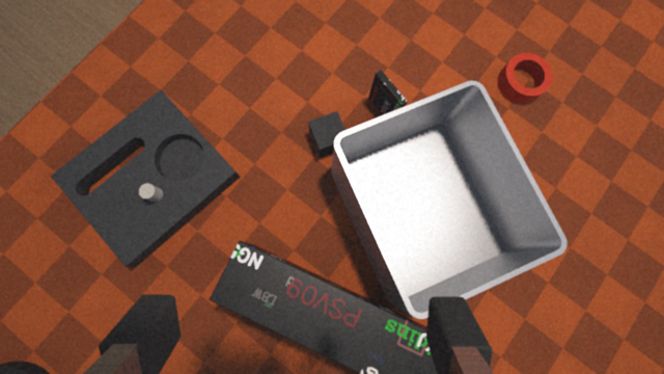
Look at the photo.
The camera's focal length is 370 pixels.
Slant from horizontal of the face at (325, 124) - 0 degrees
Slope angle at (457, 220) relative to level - 0 degrees
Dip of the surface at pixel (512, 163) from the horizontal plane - 90 degrees
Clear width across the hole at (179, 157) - 5 cm
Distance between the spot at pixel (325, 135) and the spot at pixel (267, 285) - 15 cm
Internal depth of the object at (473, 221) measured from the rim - 8 cm
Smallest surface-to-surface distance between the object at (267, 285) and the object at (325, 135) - 10 cm
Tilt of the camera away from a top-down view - 12 degrees
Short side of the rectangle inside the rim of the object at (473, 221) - 12 cm
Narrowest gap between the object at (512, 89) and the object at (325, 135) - 18 cm
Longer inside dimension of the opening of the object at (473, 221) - 14 cm
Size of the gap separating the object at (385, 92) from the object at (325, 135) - 4 cm
